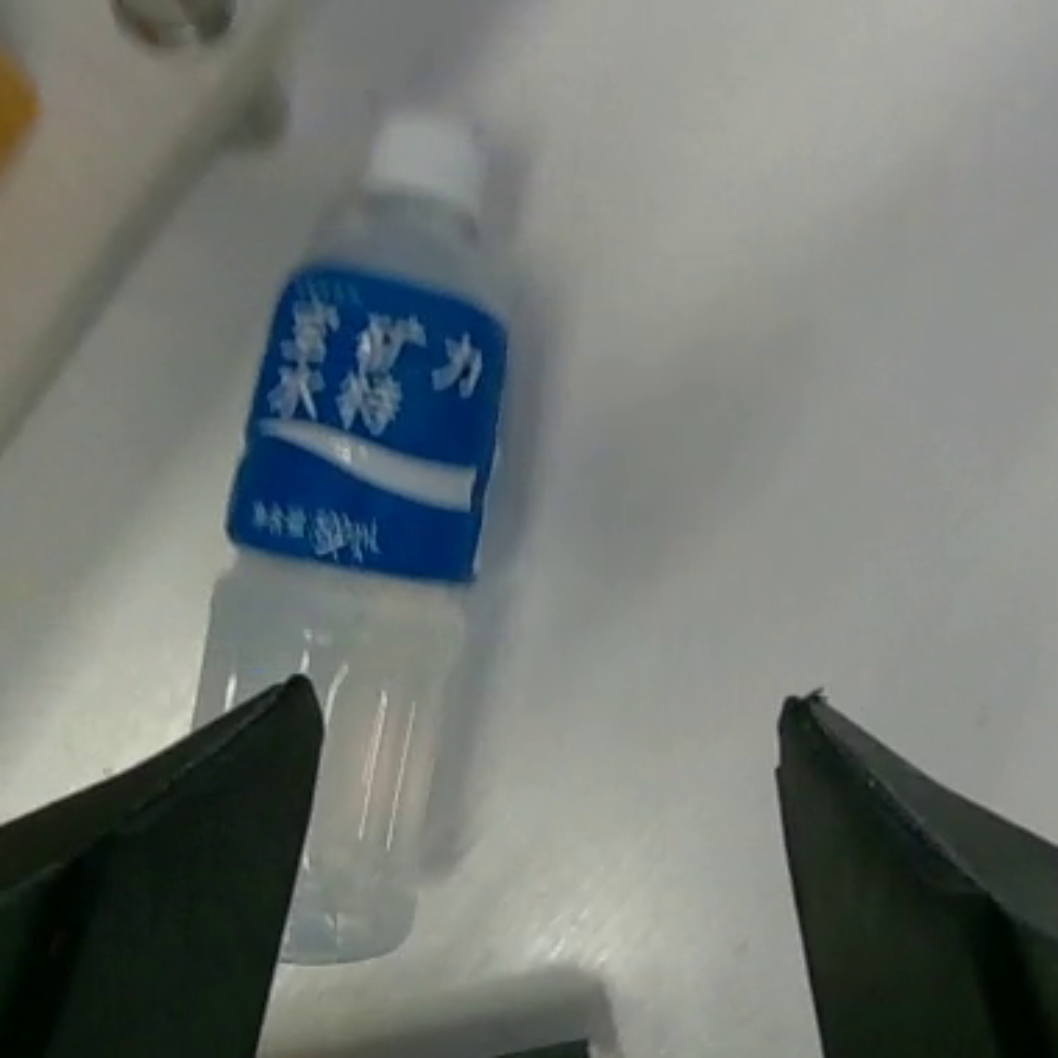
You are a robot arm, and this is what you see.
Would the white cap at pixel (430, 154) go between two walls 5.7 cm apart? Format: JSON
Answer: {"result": true}
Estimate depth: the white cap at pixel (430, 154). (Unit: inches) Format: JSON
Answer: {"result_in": 11}
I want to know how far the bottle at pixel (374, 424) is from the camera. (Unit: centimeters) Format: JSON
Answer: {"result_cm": 25}
